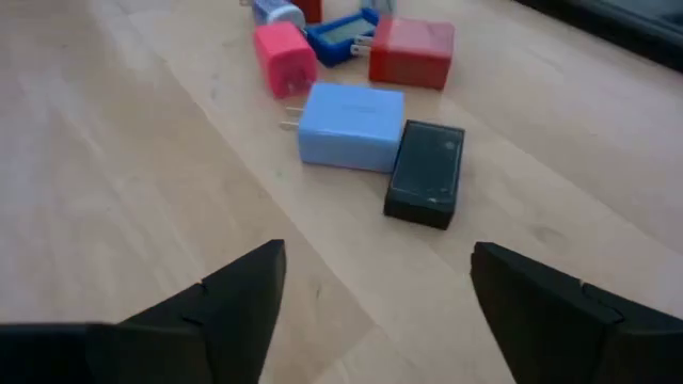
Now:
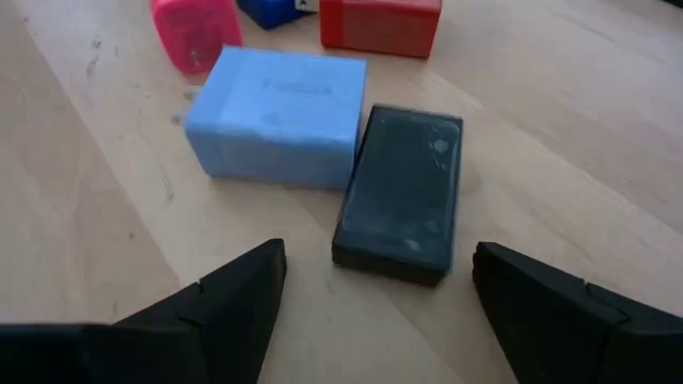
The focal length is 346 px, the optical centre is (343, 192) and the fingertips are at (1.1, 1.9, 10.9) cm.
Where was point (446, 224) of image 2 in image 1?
[452, 188]
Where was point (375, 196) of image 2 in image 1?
[410, 174]
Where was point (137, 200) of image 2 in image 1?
[259, 176]
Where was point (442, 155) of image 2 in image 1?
[450, 151]
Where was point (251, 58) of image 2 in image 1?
[331, 90]
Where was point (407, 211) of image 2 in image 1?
[429, 182]
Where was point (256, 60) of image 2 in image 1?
[335, 92]
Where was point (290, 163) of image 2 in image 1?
[357, 154]
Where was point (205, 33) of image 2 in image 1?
[294, 72]
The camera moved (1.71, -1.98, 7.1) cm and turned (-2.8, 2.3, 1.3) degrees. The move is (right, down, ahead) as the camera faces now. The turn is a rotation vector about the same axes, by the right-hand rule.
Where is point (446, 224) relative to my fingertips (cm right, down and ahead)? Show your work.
Match in image 1: (452, 188)
Lens distortion: small
Corrected for the turn = (452, 188) rotated by (2.8, -2.3, -1.3) degrees = (437, 169)
Shift in y = 169 - 224 = -55 px
Pixels from centre = 169 - 192 = -23 px
Depth = (focal length * move down - pixels from centre * move ahead) / shift = (346 * (-1.98) - (-23) * 7.1) / (-55) = (-685.08 - (-163.3)) / (-55) = -521.78 / (-55) = 9.5 cm
Right of the camera = (x - centre x) * depth / focal length = (446 - 343) * 9.5 / 346 = 2.8 cm
Down from the camera = (y - centre y) * depth / focal length = (224 - 192) * 9.5 / 346 = 0.9 cm
From the fingertips = (right, down, depth) - fingertips = (2.8, 0.9, 9.5) - (1.1, 1.9, 10.9) = (1.7, -1.0, -1.4) cm
If I closed now, would that point be between the fingertips? maybe
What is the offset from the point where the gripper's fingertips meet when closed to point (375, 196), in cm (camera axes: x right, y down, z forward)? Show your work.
Match in image 1: (410, 174)
Lens distortion: small
Corrected for the turn = (410, 174) rotated by (2.8, -2.3, -1.3) degrees = (395, 156)
Shift in y = 156 - 196 = -40 px
Pixels from centre = 156 - 192 = -36 px
Depth = (focal length * move down - pixels from centre * move ahead) / shift = (346 * (-1.98) - (-36) * 7.1) / (-40) = (-685.08 - (-255.6)) / (-40) = -429.48 / (-40) = 10.7 cm
Right of the camera = (x - centre x) * depth / focal length = (375 - 343) * 10.7 / 346 = 1.0 cm
Down from the camera = (y - centre y) * depth / focal length = (196 - 192) * 10.7 / 346 = 0.1 cm
From the fingertips = (right, down, depth) - fingertips = (1.0, 0.1, 10.7) - (1.1, 1.9, 10.9) = (-0.1, -1.8, -0.2) cm
If I closed now, would that point be between the fingertips? maybe
